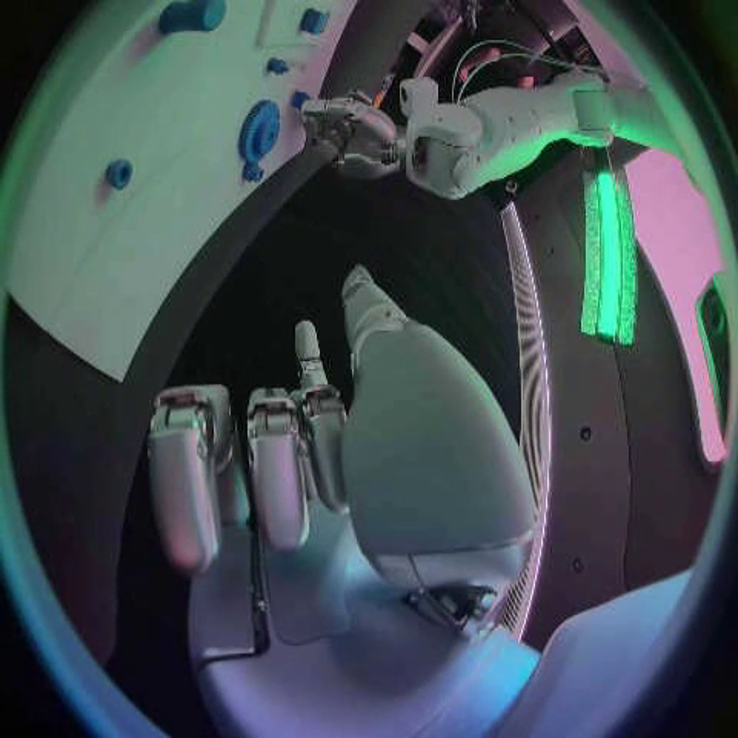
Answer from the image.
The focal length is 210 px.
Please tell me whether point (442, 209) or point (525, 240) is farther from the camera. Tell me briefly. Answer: Farther: point (525, 240)
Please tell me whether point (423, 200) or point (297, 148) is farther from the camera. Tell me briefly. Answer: Farther: point (423, 200)
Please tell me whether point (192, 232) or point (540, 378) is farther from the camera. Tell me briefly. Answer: Farther: point (540, 378)
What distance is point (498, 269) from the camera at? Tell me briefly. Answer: Close to 146.3cm.
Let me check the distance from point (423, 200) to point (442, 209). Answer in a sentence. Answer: The distance is about 18.5cm.
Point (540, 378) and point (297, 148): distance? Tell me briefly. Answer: Roughly 166.3cm.
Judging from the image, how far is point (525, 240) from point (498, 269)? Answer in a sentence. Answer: The distance is about 68.6cm.
